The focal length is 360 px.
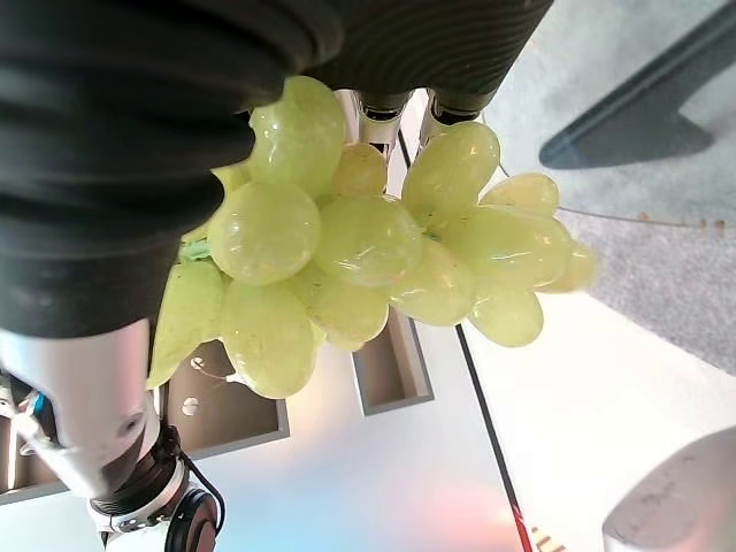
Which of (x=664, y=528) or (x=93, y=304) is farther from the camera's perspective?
(x=664, y=528)

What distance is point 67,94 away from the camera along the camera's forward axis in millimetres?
45

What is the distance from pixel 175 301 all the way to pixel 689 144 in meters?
0.632

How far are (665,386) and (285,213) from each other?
1.141 meters

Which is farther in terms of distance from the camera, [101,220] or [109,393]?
[109,393]

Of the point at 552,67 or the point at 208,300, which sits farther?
the point at 552,67

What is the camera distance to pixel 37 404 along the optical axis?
176 millimetres

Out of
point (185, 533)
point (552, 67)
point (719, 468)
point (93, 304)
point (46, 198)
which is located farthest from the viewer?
point (552, 67)

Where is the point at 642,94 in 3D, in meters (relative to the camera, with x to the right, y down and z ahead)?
(0.400, -0.275, 0.501)

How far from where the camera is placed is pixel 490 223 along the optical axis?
0.340ft

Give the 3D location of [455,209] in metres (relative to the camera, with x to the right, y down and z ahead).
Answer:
(0.034, -0.027, 0.118)

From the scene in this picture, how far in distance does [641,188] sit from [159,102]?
669 mm

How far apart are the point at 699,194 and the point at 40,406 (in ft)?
2.228

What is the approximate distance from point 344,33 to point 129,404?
0.466 feet

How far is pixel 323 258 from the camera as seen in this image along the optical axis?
0.092m

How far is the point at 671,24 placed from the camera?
455 millimetres

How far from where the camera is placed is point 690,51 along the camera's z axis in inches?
17.01

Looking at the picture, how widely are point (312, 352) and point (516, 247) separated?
0.067m

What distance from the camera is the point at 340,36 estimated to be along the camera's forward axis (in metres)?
0.063

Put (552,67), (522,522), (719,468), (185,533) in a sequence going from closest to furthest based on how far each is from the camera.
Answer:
(719,468) < (185,533) < (552,67) < (522,522)

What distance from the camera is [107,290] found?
6.8 centimetres

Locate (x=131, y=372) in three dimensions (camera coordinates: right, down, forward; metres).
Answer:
(-0.063, 0.022, 0.106)

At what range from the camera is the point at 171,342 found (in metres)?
0.114
